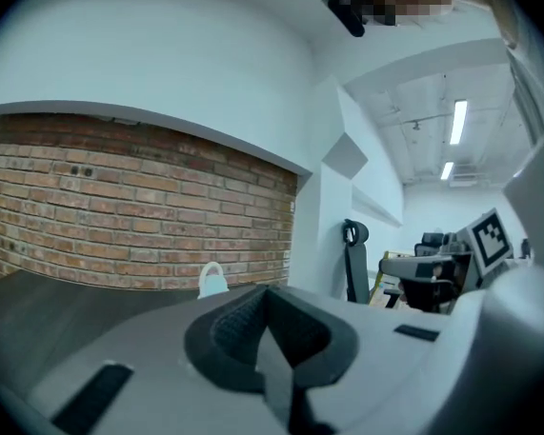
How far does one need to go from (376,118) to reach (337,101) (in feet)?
7.02

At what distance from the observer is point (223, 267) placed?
63.8 cm

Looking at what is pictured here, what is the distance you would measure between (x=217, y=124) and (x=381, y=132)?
3207 millimetres

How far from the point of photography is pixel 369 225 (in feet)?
6.04

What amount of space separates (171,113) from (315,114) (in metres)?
0.83

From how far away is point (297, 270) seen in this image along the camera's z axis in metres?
0.84

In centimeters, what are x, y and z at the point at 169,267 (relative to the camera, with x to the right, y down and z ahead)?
(-41.8, 20.9, 49.3)

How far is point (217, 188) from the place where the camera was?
2.035ft

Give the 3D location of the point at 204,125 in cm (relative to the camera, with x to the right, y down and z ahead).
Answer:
(-24.9, -34.4, 44.6)

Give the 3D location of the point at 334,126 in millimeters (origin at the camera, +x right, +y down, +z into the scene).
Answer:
(362, -522, 703)

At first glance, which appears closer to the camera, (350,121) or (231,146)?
(231,146)

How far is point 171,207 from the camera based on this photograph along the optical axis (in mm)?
505

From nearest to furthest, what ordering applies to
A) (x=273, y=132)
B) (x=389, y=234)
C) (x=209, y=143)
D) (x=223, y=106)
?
(x=223, y=106), (x=209, y=143), (x=273, y=132), (x=389, y=234)

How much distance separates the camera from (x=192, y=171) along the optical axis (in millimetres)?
552

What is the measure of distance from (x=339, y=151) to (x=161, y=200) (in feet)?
3.08

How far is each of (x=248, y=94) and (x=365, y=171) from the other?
1368 mm

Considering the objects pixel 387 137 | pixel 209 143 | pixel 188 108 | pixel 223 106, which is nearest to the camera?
pixel 188 108

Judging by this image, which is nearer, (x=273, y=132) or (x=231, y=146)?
(x=231, y=146)

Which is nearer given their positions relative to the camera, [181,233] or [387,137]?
[181,233]

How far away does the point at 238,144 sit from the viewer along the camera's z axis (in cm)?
57.5

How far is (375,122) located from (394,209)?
1767 mm

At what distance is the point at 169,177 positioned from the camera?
493 millimetres

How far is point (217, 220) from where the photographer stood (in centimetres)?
62.3
